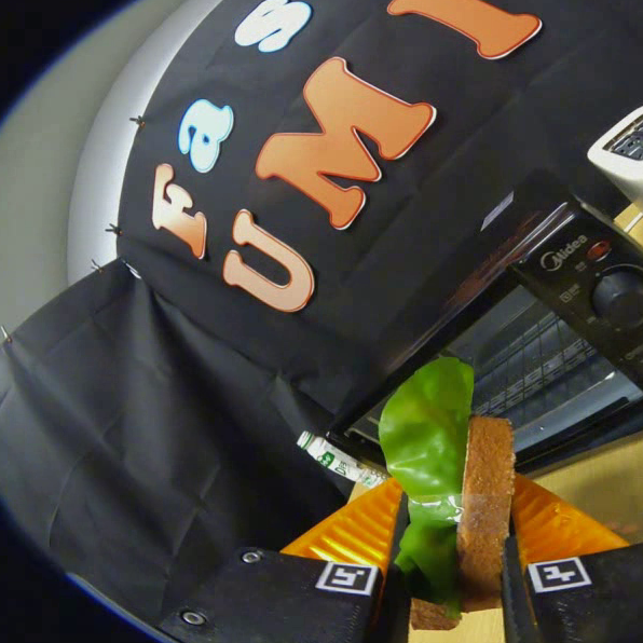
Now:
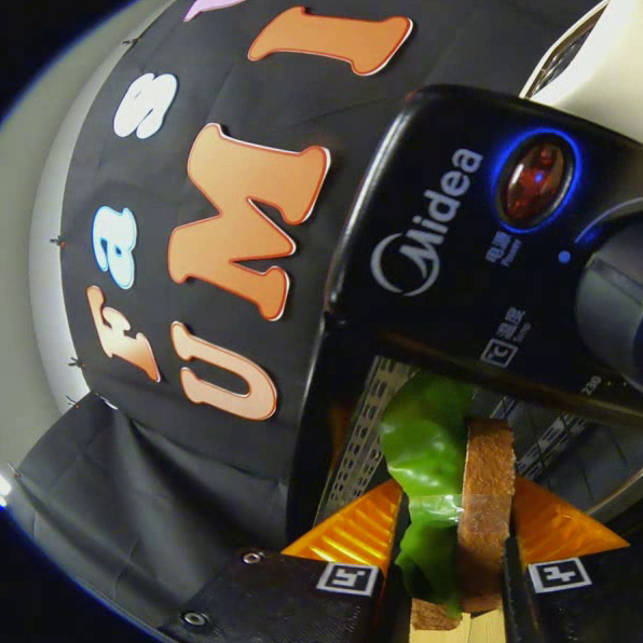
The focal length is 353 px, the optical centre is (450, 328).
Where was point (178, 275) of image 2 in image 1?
[263, 171]
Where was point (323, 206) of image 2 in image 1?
[415, 152]
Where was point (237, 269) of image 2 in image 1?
[322, 180]
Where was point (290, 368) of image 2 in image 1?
[335, 271]
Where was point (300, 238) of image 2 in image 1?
[387, 171]
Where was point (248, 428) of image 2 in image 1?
[271, 318]
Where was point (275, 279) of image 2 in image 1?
[353, 197]
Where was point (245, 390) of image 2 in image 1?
[285, 282]
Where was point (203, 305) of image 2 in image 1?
[276, 202]
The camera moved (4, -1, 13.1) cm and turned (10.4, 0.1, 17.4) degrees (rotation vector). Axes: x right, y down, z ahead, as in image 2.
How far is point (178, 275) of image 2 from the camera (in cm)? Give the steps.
Match in image 1: (263, 171)
Lens distortion: too large to triangulate
Depth ≈ 54.0 cm
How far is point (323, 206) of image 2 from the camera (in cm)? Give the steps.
Match in image 1: (415, 152)
Lens distortion: too large to triangulate
Depth ≈ 48.3 cm
